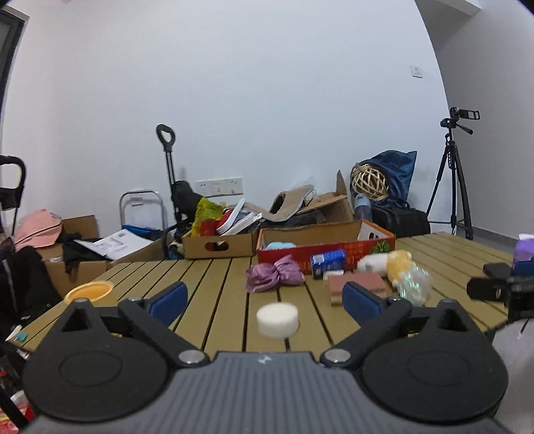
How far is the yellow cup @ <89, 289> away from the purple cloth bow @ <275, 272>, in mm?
Around 362 mm
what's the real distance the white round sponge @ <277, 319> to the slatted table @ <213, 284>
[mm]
Around 260 mm
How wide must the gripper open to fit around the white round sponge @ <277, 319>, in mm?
Around 58 mm
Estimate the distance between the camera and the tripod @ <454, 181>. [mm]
Around 1014 mm
